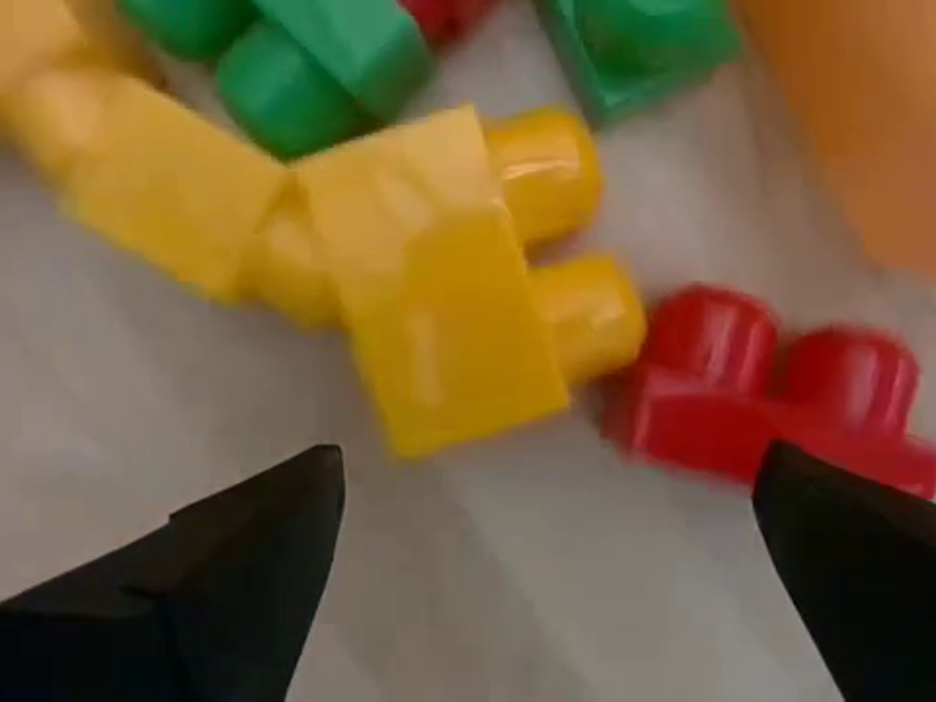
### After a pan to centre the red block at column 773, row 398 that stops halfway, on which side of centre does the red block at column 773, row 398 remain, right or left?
Right

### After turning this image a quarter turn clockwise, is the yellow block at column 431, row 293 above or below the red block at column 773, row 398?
Above

